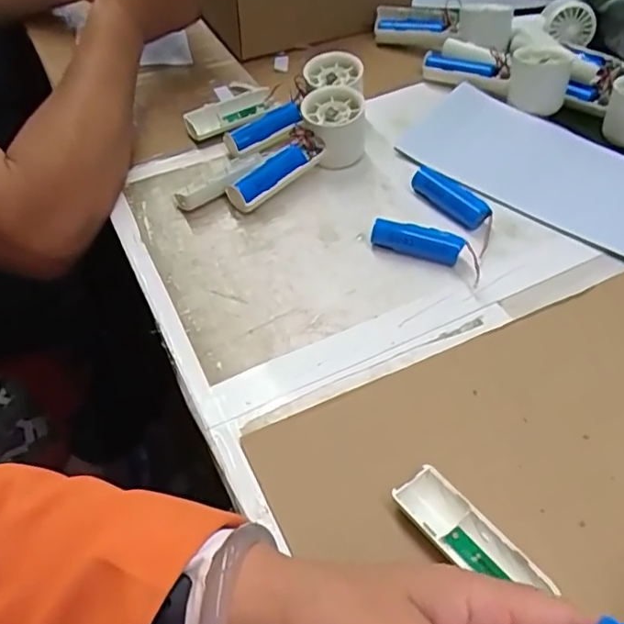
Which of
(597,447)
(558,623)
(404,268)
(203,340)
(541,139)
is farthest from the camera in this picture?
(541,139)

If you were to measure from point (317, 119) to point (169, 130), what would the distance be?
165mm

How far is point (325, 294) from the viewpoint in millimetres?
466

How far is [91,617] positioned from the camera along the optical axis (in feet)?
0.835

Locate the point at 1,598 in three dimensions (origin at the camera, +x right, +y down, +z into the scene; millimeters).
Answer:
(-138, 128, 268)

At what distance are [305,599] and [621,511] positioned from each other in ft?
0.735

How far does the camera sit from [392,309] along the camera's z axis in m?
0.455

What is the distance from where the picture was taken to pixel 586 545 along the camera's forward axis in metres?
0.345

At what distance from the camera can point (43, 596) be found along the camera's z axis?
264 millimetres

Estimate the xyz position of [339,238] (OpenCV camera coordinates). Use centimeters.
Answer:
(2.3, -6.2, 50.5)

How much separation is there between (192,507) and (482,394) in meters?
0.208

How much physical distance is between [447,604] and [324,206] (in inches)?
14.29

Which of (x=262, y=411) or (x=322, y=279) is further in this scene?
(x=322, y=279)

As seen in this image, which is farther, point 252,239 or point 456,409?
point 252,239

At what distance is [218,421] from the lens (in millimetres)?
396

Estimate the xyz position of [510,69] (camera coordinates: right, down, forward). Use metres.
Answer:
(0.205, -0.251, 0.618)

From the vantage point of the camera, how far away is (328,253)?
495mm

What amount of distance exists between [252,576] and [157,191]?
1.193 ft

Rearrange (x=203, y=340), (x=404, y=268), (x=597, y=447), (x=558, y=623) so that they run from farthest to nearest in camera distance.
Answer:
(x=404, y=268), (x=203, y=340), (x=597, y=447), (x=558, y=623)

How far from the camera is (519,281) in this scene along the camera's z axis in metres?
0.474

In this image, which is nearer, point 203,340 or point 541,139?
point 203,340

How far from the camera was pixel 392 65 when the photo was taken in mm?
754

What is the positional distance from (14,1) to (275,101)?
1.387ft
